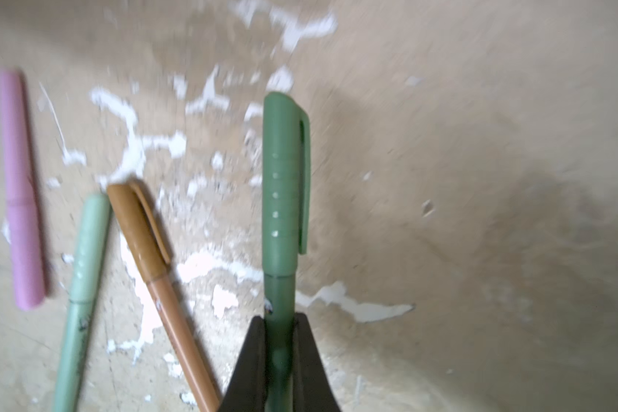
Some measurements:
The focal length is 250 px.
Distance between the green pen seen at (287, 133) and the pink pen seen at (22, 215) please 16.8 cm
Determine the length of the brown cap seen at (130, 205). 5.4 cm
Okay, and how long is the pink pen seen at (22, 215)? 13.7 cm
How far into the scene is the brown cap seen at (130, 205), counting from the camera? 14.2 cm
